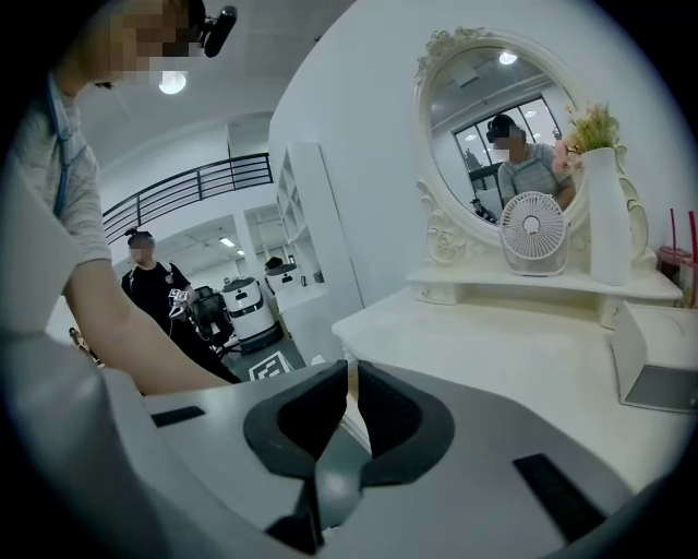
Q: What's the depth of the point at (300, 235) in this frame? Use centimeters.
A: 138.2 centimeters
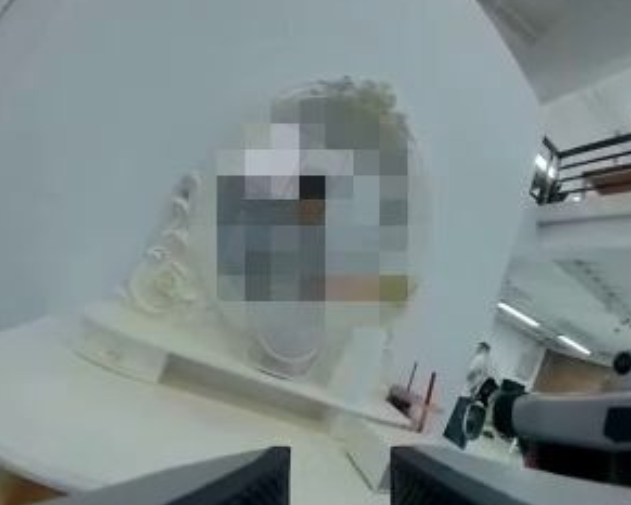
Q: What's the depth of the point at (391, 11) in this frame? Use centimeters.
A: 85.9 centimeters
